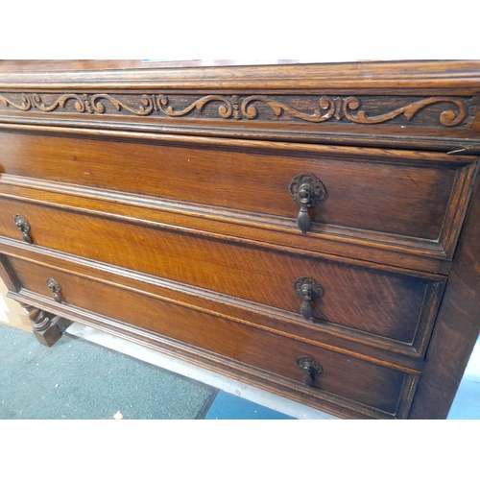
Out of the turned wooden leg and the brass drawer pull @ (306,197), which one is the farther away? The turned wooden leg.
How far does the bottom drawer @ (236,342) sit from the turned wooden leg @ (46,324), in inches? 24.2 inches.
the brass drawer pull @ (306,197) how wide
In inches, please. 1.9 inches.
